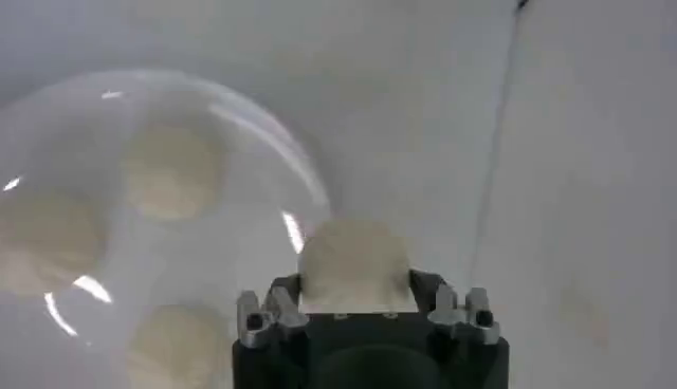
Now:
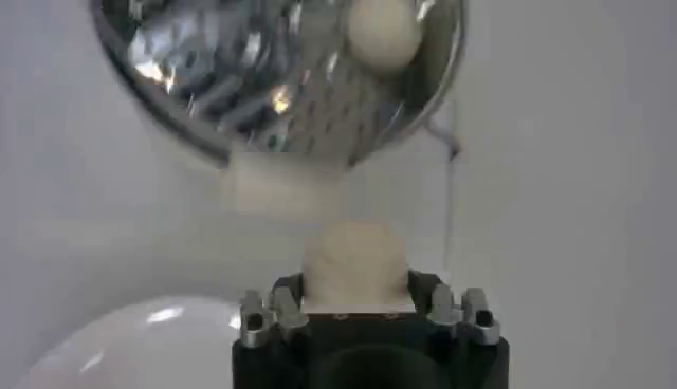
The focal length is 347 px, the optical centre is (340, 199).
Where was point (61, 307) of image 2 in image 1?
[39, 63]
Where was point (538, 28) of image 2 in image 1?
out of view
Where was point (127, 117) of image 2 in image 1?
out of view
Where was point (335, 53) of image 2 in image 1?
out of view
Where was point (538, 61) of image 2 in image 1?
out of view
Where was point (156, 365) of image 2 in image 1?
[150, 158]
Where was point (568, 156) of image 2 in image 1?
[657, 37]
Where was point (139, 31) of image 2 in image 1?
out of view
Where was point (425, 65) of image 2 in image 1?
out of view
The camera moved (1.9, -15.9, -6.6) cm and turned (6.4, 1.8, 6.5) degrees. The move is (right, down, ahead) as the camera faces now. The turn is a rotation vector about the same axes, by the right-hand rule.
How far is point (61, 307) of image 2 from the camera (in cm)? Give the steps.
Same point in image 1: (39, 63)
Lens distortion: small
Corrected for the turn = (39, 63) rotated by (-6.4, -1.8, -6.5) degrees = (18, 138)
Disparity in y = 138 − 307 = -169 px
Pixels from centre = 138 − 199 = -61 px
Depth = (focal length × move down − pixels from centre × move ahead) ÷ disparity = (347 × (-15.9) − (-61) × (-6.6)) ÷ (-169) = (-5517.3 − 402.6) ÷ (-169) = -5919.9 ÷ (-169) = 35.0 cm
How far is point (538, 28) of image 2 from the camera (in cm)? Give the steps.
Same point in image 1: out of view, so can't triangulate
Depth ≈ 62.6 cm
